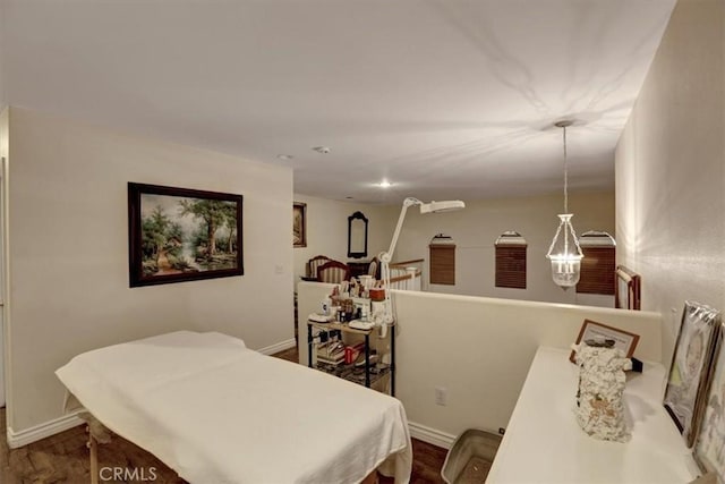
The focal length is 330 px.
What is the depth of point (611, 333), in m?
1.647
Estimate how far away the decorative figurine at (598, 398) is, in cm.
109.4
